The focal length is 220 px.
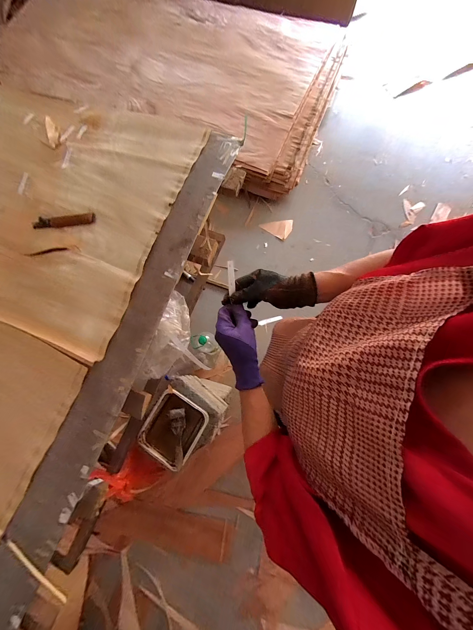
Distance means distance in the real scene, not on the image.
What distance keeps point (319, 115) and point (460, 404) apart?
6.797 ft

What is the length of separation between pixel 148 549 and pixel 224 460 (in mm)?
584

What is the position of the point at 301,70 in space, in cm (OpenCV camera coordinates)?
(44.5, -166.6, 150.5)

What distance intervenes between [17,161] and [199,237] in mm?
533

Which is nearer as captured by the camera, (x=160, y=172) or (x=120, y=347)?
(x=120, y=347)

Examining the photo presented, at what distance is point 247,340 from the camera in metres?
0.356

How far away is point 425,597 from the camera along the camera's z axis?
0.120m

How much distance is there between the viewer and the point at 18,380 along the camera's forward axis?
480 millimetres

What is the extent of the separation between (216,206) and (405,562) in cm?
160.8

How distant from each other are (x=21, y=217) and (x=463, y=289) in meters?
0.838

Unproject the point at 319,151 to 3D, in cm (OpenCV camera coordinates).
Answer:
(61.5, -121.2, 163.7)

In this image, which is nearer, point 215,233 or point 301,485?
point 301,485

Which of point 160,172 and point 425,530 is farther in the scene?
point 160,172

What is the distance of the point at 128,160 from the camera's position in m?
0.567

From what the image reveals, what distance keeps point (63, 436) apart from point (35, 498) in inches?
4.42

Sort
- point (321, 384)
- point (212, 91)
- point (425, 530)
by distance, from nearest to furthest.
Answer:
point (425, 530) < point (321, 384) < point (212, 91)

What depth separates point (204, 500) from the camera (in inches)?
45.71

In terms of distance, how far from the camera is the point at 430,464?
0.441ft

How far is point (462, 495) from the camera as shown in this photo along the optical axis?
12.2cm

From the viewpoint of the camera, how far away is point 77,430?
1.482 feet

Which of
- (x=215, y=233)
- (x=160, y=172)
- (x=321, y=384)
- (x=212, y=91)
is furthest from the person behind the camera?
(x=212, y=91)

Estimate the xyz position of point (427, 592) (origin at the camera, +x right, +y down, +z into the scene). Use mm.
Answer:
(104, 152, 120)

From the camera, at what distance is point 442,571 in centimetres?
12.0
